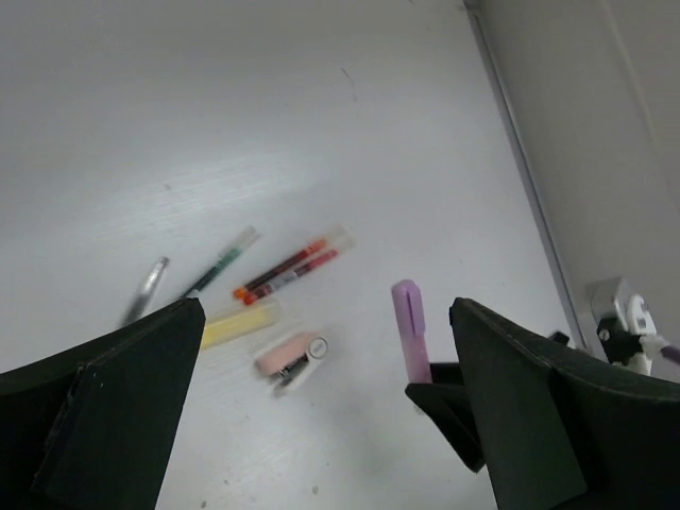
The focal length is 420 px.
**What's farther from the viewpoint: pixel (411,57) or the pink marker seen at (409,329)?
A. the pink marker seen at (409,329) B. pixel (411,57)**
B

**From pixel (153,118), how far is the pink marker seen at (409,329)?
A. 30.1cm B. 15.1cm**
A

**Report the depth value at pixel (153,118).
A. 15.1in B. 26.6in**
A

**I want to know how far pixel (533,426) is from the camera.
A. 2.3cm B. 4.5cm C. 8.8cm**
C

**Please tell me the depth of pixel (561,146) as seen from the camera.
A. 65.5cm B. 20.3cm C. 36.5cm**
A

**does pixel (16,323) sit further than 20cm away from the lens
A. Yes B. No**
A

